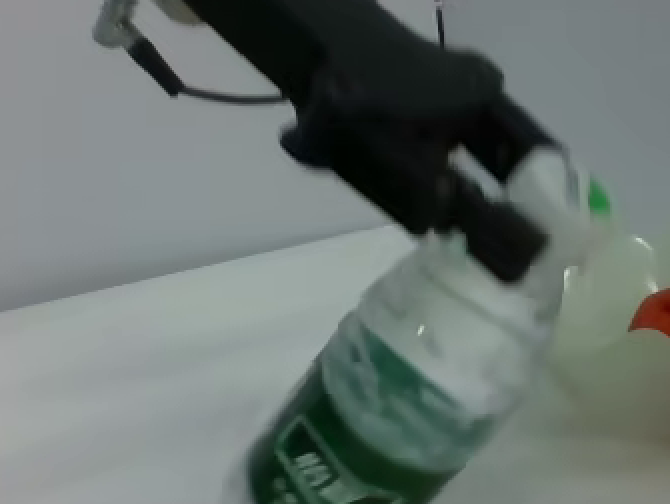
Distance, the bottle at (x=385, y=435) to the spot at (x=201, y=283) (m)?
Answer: 0.510 meters
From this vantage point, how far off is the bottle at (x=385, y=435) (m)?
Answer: 0.363 meters
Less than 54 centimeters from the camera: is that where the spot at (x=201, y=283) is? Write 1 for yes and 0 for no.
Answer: 0
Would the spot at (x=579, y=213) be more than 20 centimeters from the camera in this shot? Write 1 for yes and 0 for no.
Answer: 1
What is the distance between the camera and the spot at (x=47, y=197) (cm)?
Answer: 87.3 centimeters
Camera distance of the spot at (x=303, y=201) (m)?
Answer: 0.942 meters
